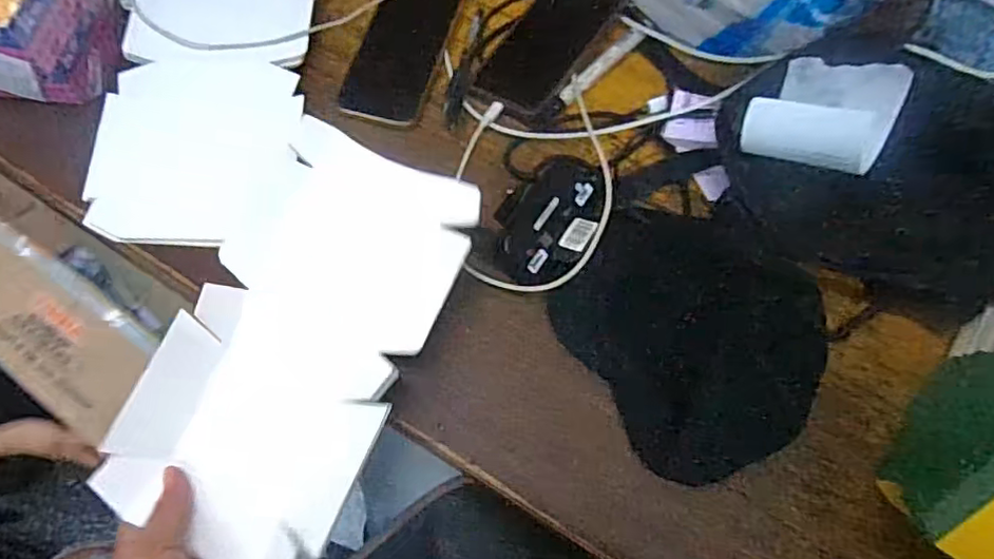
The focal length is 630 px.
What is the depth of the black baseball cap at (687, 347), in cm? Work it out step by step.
Endpoints: (546, 315), (825, 315)
Actual span: about 20.9 cm
Span in pixels = 825 - 546 = 279 px
Depth = focal length * actual span / span in pixels = 630 * 20.9 / 279 = 47.2 cm
